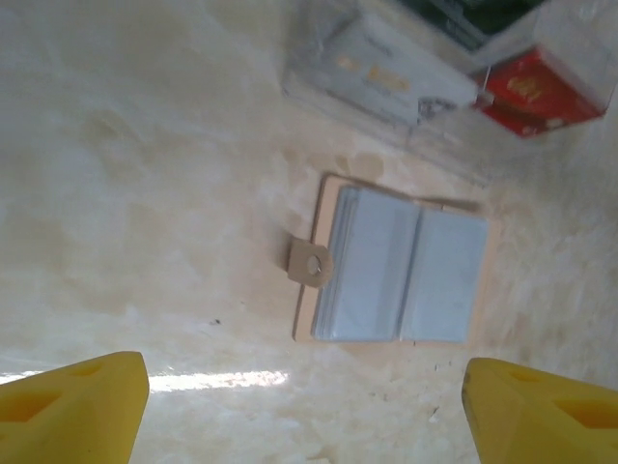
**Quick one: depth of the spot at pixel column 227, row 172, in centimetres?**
Close to 20.0 cm.

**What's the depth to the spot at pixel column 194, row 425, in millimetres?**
207 mm or so.

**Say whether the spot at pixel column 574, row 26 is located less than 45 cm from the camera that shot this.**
Yes.

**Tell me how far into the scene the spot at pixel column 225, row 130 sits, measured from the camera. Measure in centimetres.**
About 19.7 cm from the camera.

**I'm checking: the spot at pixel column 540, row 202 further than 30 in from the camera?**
No.

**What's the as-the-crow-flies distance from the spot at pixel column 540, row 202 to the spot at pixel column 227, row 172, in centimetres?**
About 30.9 cm apart.

